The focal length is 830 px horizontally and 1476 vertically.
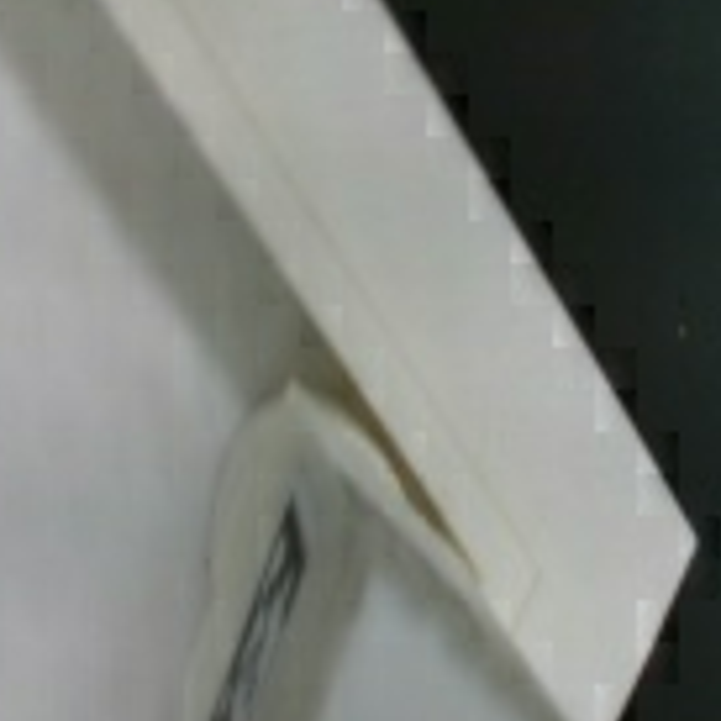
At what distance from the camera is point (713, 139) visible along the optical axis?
0.165m

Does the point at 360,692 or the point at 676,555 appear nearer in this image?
the point at 360,692

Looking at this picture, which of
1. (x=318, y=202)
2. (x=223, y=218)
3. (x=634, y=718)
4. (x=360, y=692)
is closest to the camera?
(x=360, y=692)

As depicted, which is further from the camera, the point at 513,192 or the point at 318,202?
the point at 513,192

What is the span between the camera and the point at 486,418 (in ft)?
0.422

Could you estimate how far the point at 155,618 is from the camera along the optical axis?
14.8 centimetres

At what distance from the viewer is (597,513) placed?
0.437 ft

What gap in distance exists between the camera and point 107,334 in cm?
14.4

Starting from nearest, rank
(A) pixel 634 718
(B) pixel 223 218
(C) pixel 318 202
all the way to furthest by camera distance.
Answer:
1. (C) pixel 318 202
2. (B) pixel 223 218
3. (A) pixel 634 718

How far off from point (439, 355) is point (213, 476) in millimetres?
46

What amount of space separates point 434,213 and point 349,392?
0.031m

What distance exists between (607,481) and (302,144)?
0.187 feet

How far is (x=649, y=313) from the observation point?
165 mm

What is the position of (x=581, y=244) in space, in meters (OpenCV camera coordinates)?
(0.043, -0.012, 0.161)

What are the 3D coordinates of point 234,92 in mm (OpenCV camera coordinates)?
(-18, -21, 119)

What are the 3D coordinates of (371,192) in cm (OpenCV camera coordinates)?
(0.2, -1.4, 12.3)

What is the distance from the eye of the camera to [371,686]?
64 mm

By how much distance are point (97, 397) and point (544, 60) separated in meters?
0.089

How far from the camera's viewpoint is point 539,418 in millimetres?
130

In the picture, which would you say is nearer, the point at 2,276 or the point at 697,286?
the point at 2,276

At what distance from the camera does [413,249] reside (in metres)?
0.125

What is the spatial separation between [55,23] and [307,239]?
0.051 m

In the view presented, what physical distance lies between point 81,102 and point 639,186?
103mm
